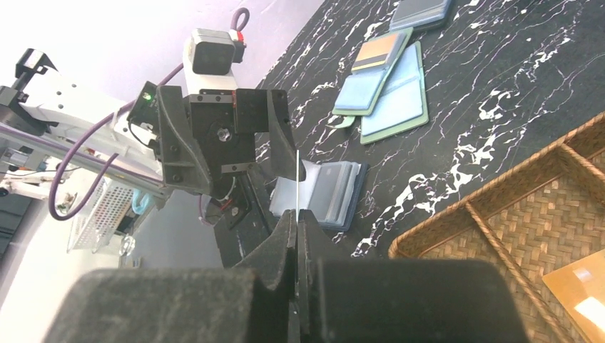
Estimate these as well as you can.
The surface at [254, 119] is 17.9 cm above the tabletop.
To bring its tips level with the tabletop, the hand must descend 24.3 cm.
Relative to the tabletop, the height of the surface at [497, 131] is 0.0 cm.
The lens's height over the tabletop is 33.8 cm.
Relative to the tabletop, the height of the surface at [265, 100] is 17.7 cm.
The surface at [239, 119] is 19.3 cm above the tabletop.
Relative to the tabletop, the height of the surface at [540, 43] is 0.0 cm.
